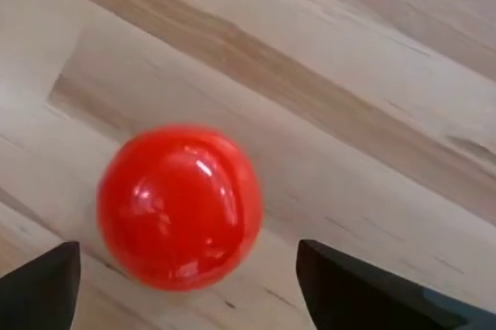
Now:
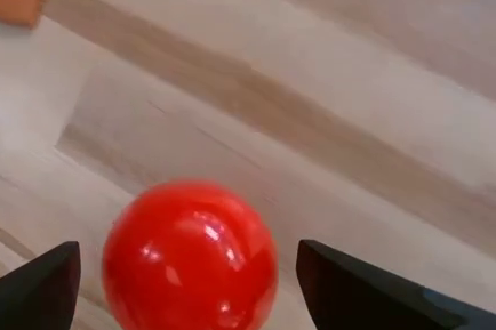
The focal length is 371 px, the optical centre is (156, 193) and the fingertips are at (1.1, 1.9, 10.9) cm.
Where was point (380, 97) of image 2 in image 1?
[355, 56]
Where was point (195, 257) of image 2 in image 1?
[187, 192]
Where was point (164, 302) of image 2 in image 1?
[157, 234]
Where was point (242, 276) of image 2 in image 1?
[231, 210]
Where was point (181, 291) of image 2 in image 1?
[173, 224]
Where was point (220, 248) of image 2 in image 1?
[212, 182]
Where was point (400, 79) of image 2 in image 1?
[374, 40]
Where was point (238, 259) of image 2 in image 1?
[228, 195]
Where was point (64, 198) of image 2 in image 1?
[55, 150]
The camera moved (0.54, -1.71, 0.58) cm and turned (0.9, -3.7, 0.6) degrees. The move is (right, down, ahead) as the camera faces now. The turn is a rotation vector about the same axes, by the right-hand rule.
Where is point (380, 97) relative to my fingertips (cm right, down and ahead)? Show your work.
Same point in image 1: (355, 56)
Lens distortion: small
Without the rotation = (355, 56) rotated by (-0.9, 3.7, -0.6) degrees = (384, 55)
Shift in y = 55 - 97 = -42 px
Pixels from centre = 55 - 193 = -138 px
Depth = (focal length · move down - pixels from centre · move ahead) / shift = (371 · (-1.71) - (-138) · 0.58) / (-42) = (-634.41 - (-80.04)) / (-42) = -554.37 / (-42) = 13.2 cm
Right of the camera = (x - centre x) · depth / focal length = (380 - 156) · 13.2 / 371 = 8.0 cm
Down from the camera = (y - centre y) · depth / focal length = (97 - 193) · 13.2 / 371 = -3.4 cm
From the fingertips = (right, down, depth) - fingertips = (8.0, -3.4, 13.2) - (1.1, 1.9, 10.9) = (6.9, -5.3, 2.3) cm
Is that point where the fingertips would close? no
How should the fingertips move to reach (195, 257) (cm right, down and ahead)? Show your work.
Same point in image 1: (187, 192)
Lens distortion: small
Without the rotation = (187, 192) rotated by (-0.9, 3.7, -0.6) degrees = (211, 197)
Shift in y = 197 - 257 = -60 px
Pixels from centre = 197 - 193 = 4 px
Depth = (focal length · move down - pixels from centre · move ahead) / shift = (371 · (-1.71) - 4 · 0.58) / (-60) = (-634.41 - 2.32) / (-60) = -636.73 / (-60) = 10.6 cm
Right of the camera = (x - centre x) · depth / focal length = (195 - 156) · 10.6 / 371 = 1.1 cm
Down from the camera = (y - centre y) · depth / focal length = (257 - 193) · 10.6 / 371 = 1.8 cm
From the fingertips = (right, down, depth) - fingertips = (1.1, 1.8, 10.6) - (1.1, 1.9, 10.9) = (0.0, -0.1, -0.3) cm
Is that point where the fingertips would close? yes
